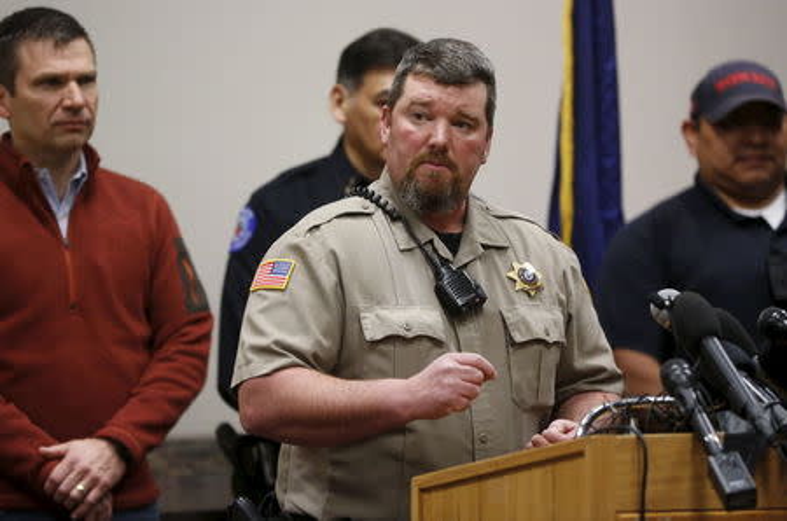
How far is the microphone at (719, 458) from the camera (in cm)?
416.8
